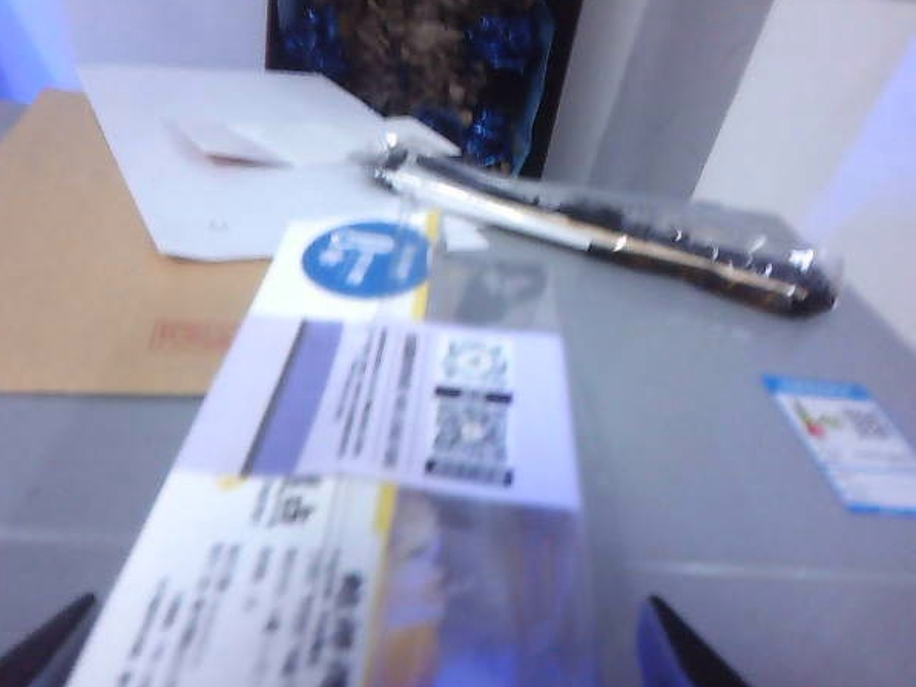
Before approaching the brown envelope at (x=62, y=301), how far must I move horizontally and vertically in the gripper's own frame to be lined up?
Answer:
111 millimeters left / 21 millimeters down
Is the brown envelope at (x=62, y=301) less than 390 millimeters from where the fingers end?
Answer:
yes
